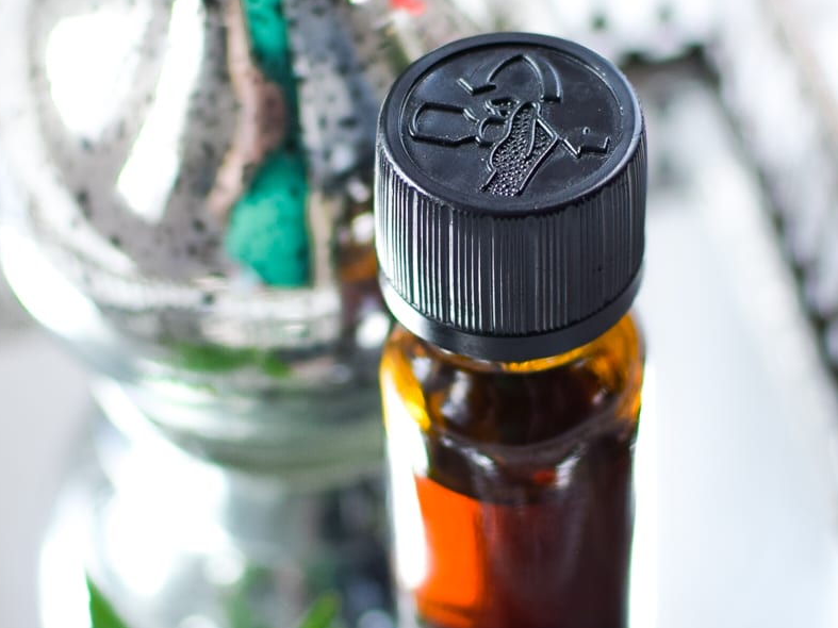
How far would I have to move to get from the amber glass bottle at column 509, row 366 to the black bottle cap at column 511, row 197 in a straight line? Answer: 0.022 metres
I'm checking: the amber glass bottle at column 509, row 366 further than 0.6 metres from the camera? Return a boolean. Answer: False
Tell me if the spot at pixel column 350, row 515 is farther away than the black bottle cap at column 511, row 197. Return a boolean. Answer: True
